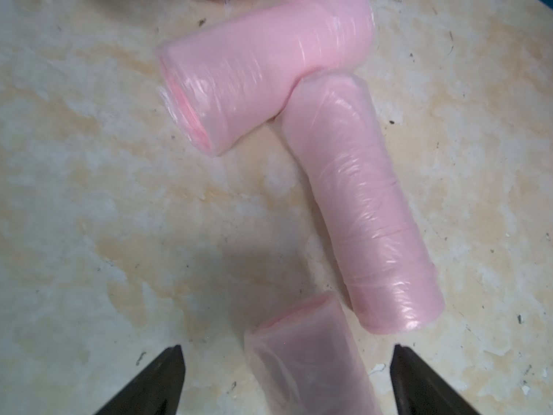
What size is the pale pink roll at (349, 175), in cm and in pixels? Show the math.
True size: about 14.0 cm
Edge pixels: (311, 75), (408, 330)
Apparent size = sqrt((408 - 311)^2 + (330 - 75)^2) = 273 px
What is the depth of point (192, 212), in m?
0.152
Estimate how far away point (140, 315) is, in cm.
13.3
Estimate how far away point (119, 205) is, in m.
0.143
